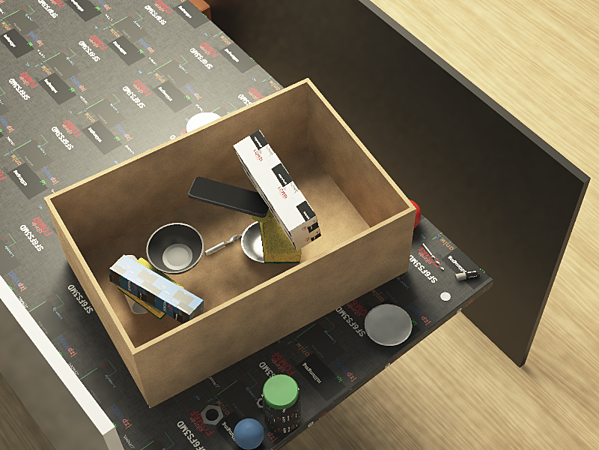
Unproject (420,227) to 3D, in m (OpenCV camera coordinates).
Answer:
(0.260, 0.006, 2.194)

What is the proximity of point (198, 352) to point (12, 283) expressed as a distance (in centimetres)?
48.3

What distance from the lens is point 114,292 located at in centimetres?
210.8

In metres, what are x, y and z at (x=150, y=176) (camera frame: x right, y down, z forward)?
(-0.307, -0.099, 2.094)

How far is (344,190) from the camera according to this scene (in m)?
2.231

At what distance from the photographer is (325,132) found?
85.75 inches

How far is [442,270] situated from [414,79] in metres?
0.492

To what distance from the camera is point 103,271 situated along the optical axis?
2.138 m

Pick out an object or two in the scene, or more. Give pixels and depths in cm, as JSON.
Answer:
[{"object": "jar", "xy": [281, 403], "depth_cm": 183.4}, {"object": "ball", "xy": [248, 433], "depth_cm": 187.0}]

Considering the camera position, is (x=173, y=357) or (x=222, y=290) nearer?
(x=173, y=357)

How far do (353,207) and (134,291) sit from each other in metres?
0.529

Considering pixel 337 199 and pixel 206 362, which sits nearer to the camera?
pixel 206 362

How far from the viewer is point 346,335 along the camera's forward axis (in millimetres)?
2046

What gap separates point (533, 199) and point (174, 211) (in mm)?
787

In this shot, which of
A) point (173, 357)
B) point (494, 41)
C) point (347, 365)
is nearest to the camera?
point (173, 357)

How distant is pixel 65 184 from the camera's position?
7.470 ft

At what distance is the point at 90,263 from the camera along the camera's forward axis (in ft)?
7.056

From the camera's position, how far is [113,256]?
216.1cm
